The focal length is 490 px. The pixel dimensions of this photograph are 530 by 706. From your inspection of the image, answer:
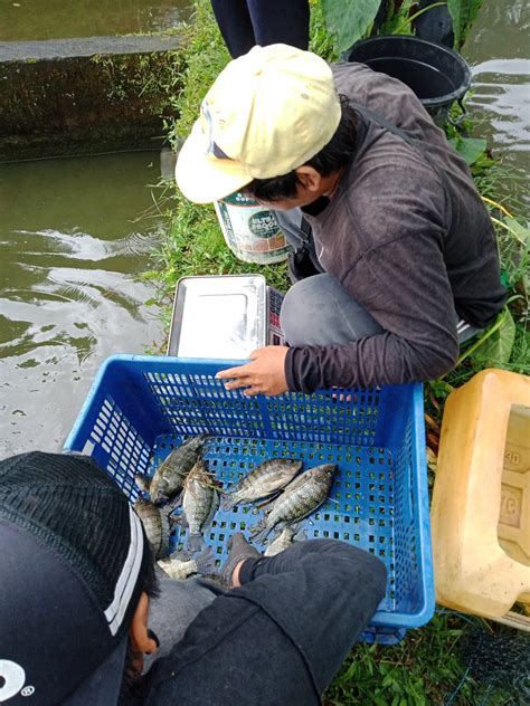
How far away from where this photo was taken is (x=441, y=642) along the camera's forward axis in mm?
2148

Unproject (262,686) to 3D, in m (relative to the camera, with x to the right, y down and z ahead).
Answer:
(-0.01, 0.77, 1.13)

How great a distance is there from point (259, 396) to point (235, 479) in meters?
0.56

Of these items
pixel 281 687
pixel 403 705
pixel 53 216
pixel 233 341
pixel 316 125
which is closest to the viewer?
pixel 281 687

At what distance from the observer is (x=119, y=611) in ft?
3.43

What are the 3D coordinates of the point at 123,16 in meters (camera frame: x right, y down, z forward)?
(-1.75, -4.18, 6.04)

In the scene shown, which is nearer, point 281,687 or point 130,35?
point 281,687

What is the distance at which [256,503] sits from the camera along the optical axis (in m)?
2.45

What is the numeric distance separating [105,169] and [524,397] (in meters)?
4.68

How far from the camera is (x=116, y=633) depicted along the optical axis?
104 cm

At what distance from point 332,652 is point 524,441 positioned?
5.39 ft

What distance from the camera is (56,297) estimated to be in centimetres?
402

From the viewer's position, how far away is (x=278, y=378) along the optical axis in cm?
196

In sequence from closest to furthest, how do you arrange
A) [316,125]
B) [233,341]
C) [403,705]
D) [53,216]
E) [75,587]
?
[75,587]
[316,125]
[403,705]
[233,341]
[53,216]

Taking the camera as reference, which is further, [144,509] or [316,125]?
[144,509]

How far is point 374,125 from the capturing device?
1655 millimetres

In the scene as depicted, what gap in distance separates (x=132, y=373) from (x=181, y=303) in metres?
0.63

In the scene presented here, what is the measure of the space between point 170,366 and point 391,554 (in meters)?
1.34

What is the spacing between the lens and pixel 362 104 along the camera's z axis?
1810 mm

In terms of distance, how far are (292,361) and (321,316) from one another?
28 cm

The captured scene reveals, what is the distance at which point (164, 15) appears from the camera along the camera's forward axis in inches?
239

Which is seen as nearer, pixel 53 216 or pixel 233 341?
pixel 233 341

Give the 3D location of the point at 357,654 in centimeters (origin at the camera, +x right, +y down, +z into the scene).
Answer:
(40, 131, 212)
